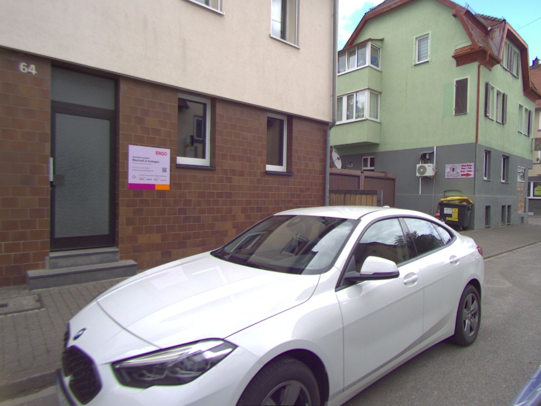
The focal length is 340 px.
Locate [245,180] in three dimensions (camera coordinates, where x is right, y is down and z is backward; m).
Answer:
(-0.52, -0.46, -7.10)

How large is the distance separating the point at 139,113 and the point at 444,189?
598 inches

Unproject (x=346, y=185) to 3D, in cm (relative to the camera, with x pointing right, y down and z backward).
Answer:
(320, -70, -1403)

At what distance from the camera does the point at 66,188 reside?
17.4ft

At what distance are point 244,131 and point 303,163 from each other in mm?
1854

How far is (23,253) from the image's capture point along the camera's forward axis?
477 cm

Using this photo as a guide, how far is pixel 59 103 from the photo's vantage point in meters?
5.18

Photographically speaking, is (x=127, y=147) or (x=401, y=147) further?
(x=401, y=147)

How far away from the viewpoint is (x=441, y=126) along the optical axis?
16.4m

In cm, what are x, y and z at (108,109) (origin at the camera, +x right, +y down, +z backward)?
(-265, -149, -559)

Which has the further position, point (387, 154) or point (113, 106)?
point (387, 154)

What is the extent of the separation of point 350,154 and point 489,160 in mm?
7378

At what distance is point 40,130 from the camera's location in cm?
484

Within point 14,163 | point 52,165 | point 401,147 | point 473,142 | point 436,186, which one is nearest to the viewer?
point 14,163

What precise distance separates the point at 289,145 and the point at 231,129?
1.71 m

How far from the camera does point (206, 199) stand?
652 cm

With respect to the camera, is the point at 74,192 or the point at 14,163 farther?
the point at 74,192

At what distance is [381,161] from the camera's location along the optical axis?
1906 cm

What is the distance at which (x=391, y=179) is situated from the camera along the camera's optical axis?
16.4 metres

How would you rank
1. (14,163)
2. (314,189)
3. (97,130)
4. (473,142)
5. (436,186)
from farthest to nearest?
(436,186) > (473,142) > (314,189) > (97,130) > (14,163)

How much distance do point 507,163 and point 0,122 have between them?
22.0 meters

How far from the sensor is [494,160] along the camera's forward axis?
16.6 metres

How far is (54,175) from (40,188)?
282mm
